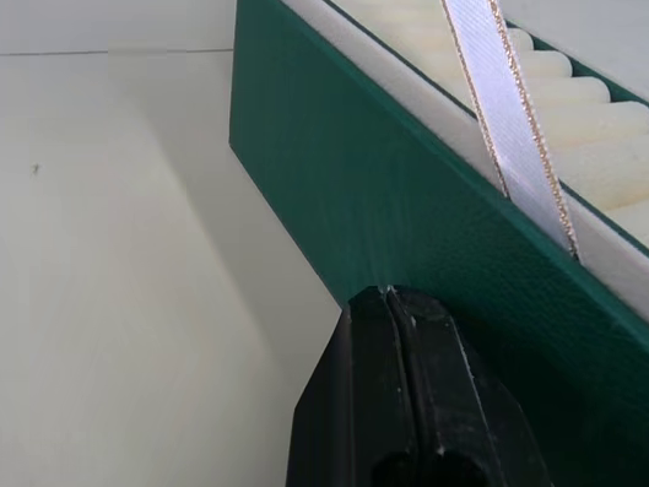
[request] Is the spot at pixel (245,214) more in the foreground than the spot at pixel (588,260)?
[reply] No.
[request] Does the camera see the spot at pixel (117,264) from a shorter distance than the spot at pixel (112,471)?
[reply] No.
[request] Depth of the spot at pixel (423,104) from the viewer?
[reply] 88 millimeters.
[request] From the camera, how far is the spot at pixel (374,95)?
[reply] 96 millimeters.
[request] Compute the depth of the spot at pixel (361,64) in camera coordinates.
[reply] 103 millimeters.
